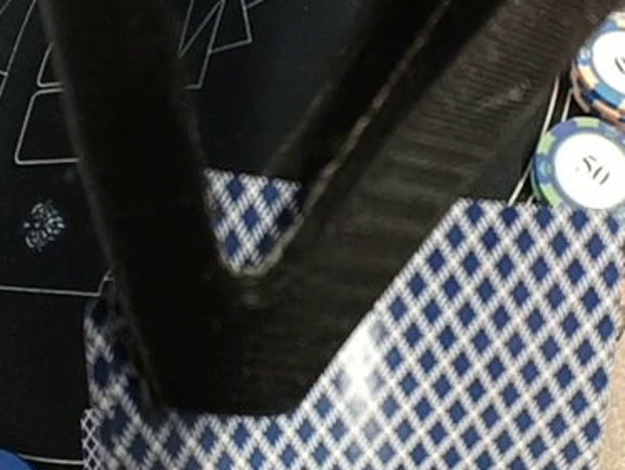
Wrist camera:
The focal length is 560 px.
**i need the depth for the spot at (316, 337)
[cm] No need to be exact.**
5 centimeters

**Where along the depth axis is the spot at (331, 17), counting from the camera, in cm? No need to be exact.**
20 centimeters

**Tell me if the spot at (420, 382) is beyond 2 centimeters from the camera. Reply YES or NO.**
YES

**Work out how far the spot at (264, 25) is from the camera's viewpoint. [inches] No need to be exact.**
8 inches

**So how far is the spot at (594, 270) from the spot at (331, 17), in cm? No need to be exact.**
17 centimeters

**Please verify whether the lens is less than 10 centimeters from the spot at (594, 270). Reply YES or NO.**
YES

